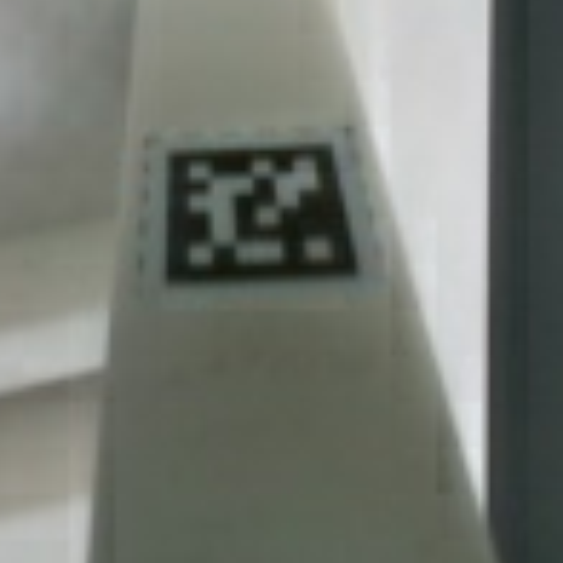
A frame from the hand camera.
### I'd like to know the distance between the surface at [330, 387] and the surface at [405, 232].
Around 0.086 m, point to point.

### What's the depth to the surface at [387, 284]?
0.092 m.

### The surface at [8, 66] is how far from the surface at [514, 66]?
~0.104 m

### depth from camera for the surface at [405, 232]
Approximately 0.167 m.

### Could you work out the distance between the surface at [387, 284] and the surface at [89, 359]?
Estimated: 0.088 m.

